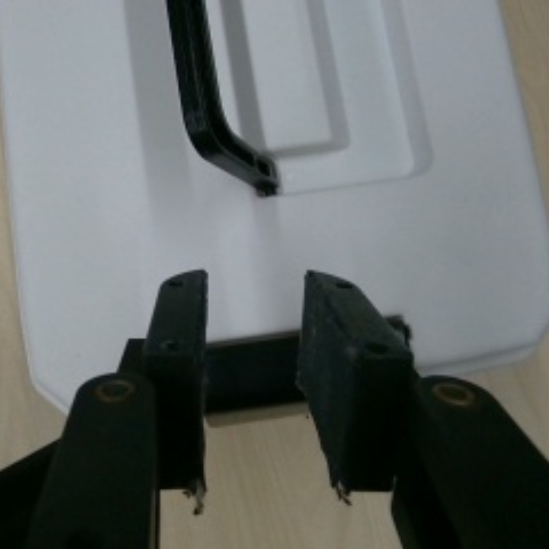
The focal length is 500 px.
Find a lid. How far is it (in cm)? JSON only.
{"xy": [99, 172], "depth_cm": 16.8}
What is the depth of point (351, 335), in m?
0.077
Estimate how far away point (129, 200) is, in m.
0.166
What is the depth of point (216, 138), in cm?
13.2
